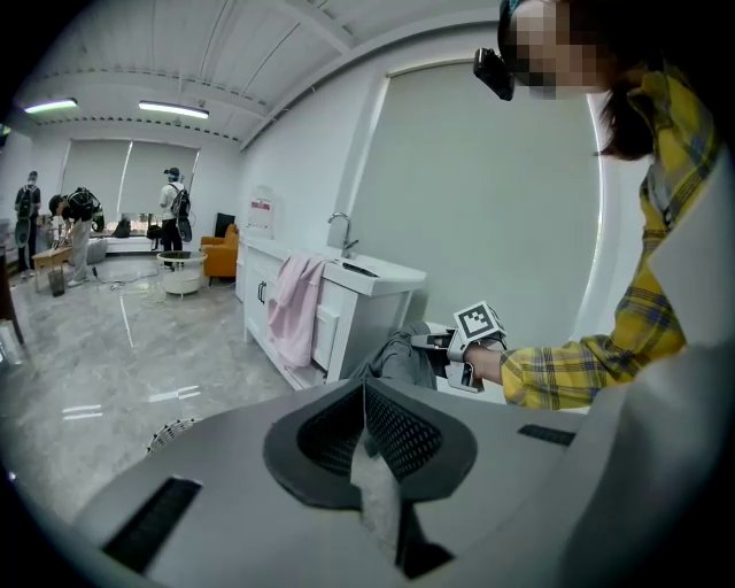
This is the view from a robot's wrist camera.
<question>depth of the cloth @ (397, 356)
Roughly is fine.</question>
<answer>34cm</answer>
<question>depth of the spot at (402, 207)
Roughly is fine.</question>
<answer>103cm</answer>
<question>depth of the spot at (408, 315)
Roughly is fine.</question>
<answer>105cm</answer>
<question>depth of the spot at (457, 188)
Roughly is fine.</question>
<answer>81cm</answer>
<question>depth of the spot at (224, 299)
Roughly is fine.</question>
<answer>174cm</answer>
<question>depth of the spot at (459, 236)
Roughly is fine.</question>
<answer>84cm</answer>
